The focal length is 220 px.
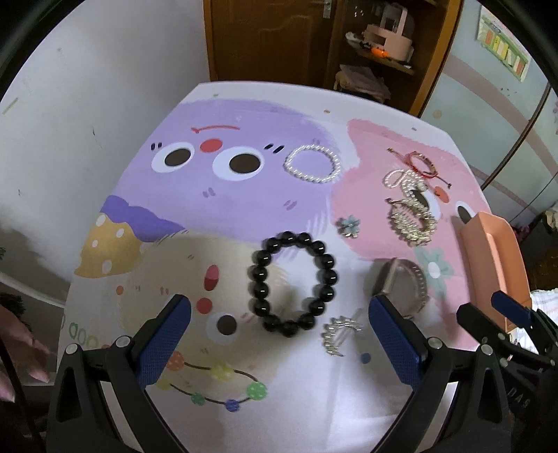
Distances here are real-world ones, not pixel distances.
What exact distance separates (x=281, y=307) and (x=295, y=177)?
15.5 centimetres

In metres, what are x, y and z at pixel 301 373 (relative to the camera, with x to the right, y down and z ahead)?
(0.020, 0.116, 0.154)

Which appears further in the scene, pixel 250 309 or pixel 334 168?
pixel 334 168

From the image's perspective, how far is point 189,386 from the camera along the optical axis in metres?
0.141

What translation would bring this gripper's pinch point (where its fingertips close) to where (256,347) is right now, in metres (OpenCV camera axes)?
(-0.018, 0.059, 0.033)

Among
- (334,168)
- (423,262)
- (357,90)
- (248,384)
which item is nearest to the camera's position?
(248,384)

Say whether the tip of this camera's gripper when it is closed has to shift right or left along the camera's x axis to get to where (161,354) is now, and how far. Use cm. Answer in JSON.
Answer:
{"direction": "left", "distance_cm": 5.0}

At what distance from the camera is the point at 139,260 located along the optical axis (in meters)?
0.192

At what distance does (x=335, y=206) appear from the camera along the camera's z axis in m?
0.239

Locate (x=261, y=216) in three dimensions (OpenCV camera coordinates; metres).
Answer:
(-0.017, -0.021, 0.225)

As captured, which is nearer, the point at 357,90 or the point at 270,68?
the point at 357,90

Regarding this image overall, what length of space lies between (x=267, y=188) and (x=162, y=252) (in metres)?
0.137

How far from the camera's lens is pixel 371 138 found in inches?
12.52

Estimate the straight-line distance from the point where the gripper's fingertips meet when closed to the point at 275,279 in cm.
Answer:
6.4

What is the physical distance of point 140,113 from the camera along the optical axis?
0.747 meters

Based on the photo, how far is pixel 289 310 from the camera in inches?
7.12

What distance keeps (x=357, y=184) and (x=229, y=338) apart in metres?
0.231

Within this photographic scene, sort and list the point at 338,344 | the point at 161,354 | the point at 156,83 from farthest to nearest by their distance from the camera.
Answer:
the point at 156,83
the point at 338,344
the point at 161,354

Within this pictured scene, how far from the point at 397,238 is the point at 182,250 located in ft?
0.777

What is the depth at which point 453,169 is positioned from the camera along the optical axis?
31.4 cm

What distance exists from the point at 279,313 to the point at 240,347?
45 millimetres

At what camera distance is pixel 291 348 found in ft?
0.540

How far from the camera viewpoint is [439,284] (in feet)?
0.648

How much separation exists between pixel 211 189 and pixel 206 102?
0.243m

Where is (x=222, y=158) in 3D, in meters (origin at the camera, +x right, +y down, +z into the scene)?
(-0.074, -0.104, 0.267)

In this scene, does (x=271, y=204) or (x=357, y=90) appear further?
(x=357, y=90)

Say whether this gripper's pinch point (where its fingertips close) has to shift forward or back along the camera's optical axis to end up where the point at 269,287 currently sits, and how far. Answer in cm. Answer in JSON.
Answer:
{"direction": "forward", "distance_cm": 5.8}
